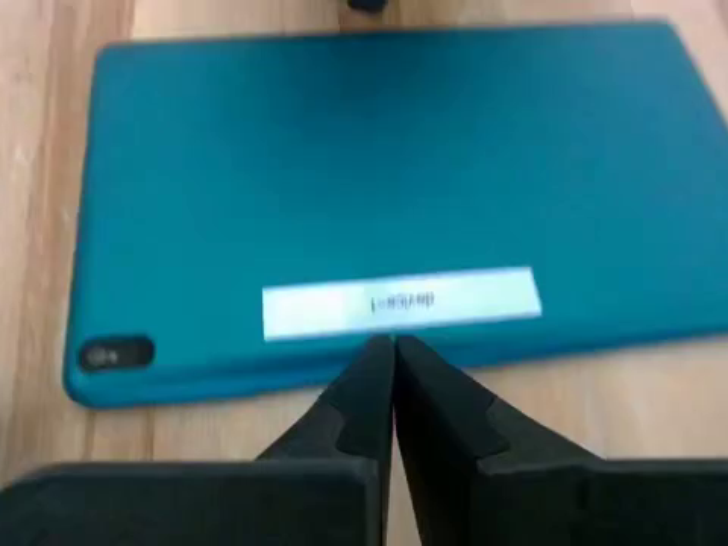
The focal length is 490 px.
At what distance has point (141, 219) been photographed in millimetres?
125

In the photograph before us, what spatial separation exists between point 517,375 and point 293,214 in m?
0.071

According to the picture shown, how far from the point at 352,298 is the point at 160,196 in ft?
0.189

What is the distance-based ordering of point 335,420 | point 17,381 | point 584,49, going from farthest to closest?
point 584,49 → point 17,381 → point 335,420

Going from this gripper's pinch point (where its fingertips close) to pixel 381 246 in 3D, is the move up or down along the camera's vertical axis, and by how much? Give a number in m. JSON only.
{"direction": "up", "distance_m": 0.026}

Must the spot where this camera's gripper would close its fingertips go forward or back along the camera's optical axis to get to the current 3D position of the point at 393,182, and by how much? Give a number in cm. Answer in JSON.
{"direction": "forward", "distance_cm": 2.5}

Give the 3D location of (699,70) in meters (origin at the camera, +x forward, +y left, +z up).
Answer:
(0.177, -0.120, 0.073)

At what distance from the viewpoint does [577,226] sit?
0.133 metres

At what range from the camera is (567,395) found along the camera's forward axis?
12.3cm

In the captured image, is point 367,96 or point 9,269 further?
point 367,96

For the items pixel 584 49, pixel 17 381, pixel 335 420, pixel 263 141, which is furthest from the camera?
pixel 584 49

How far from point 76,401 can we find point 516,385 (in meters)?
0.104

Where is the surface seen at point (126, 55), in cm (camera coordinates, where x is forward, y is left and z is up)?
(15.0, 7.4, 6.8)

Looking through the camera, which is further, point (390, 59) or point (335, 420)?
point (390, 59)

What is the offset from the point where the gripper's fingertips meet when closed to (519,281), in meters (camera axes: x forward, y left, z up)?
(0.016, -0.032, 0.017)

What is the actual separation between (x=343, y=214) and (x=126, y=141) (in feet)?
0.212

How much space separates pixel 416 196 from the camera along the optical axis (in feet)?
0.438

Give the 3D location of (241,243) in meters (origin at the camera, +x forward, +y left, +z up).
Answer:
(0.124, 0.031, 0.008)

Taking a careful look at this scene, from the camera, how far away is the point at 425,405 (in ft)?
0.251

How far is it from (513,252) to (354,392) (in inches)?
2.84

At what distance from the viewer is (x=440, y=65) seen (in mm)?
154

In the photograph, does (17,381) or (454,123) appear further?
(454,123)

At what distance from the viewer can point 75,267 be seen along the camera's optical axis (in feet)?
0.395

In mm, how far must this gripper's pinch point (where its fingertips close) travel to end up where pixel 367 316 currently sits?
15

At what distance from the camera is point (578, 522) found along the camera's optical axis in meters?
0.038

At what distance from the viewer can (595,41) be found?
0.164 metres

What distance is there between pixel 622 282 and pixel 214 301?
0.103 m
